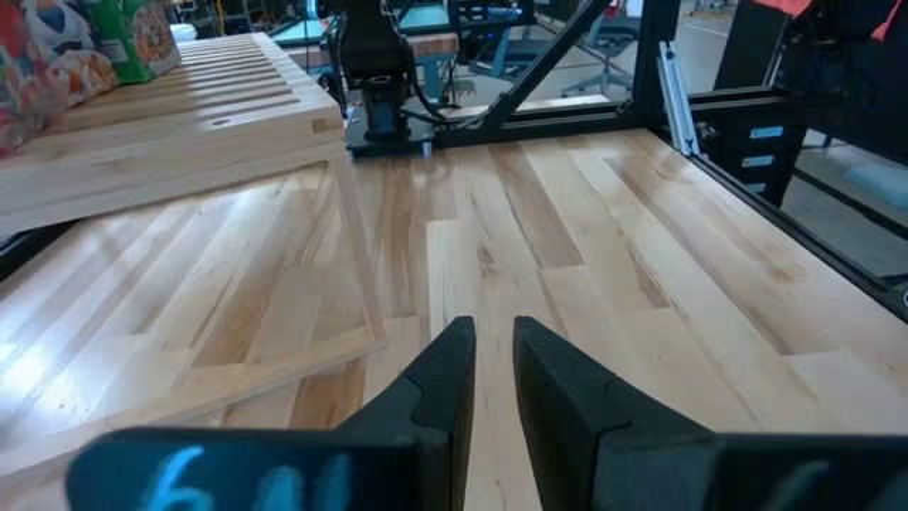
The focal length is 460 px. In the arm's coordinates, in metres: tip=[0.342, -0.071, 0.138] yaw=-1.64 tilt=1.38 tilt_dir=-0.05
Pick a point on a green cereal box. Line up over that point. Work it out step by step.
Green cereal box: at (139, 50)
Spot straight below the gripper: below the picture
Offset right in the picture: about -0.223 m
Offset up in the picture: about 0.253 m
Picture right, in the arm's axes = (cos(yaw), sin(yaw)) = (cos(-1.64), sin(-1.64)) = (-0.069, -0.998)
Picture up, in the arm's axes = (-sin(yaw), cos(yaw)) = (0.998, -0.069)
Move = offset right * picture right + offset up * picture up = -0.223 * (-0.069, -0.998) + 0.253 * (0.998, -0.069) = (0.268, 0.205) m
Target = tip + move = (0.342, -0.071) + (0.268, 0.205) = (0.610, 0.134) m
Distance to move = sqrt(0.268^2 + 0.205^2) = 0.337 m
Lined up already (within 0.02 m)? 0.337 >= 0.02, so no
